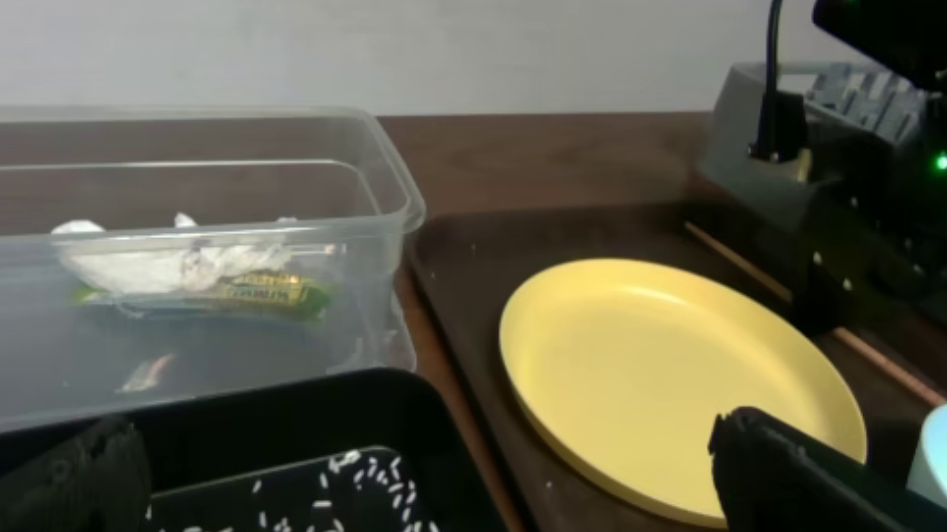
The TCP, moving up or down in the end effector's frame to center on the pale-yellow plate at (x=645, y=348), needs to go 15.6 cm down.
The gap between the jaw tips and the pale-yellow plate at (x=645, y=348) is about 30.4 cm.
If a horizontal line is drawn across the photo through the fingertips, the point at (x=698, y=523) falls below it.
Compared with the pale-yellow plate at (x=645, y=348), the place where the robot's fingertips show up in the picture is lower.
